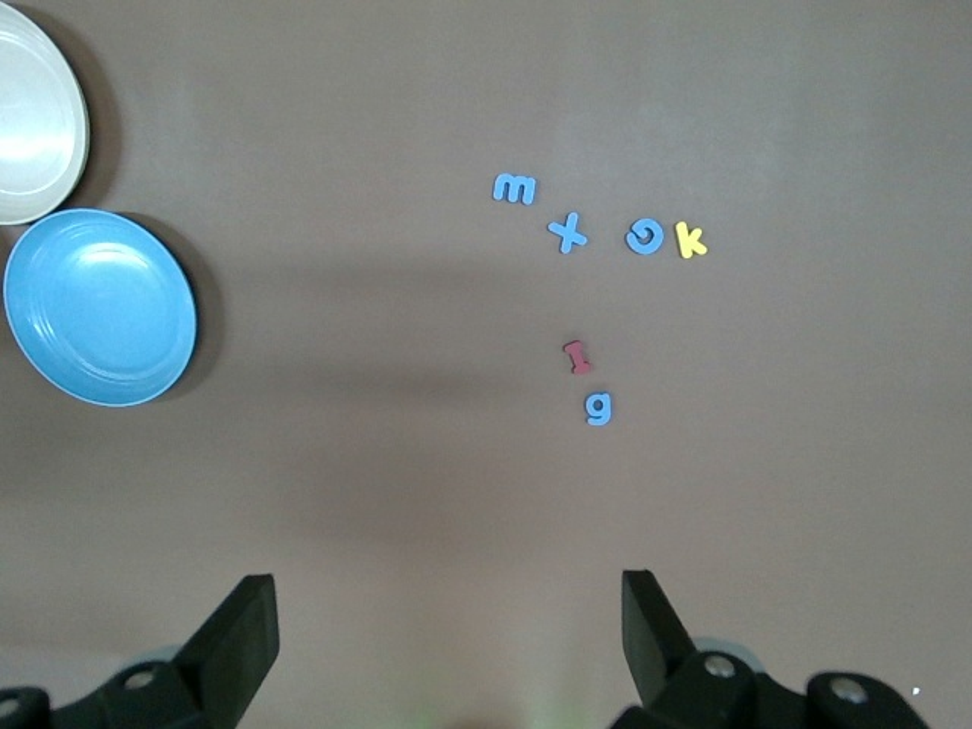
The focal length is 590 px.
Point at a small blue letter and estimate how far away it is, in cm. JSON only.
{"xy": [646, 227], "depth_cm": 53.6}
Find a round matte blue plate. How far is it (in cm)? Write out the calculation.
Location: (96, 292)
Endpoints: (25, 232), (174, 380)
Apparent size = sqrt((174 - 25)**2 + (380 - 232)**2) = 210 px
True size ~ 19.7 cm
Distance = focal length * true size / apparent size = 590 * 19.7 / 210 = 55.3 cm
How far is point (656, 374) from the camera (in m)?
0.573
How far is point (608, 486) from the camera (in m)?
0.607
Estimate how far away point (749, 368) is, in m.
0.564
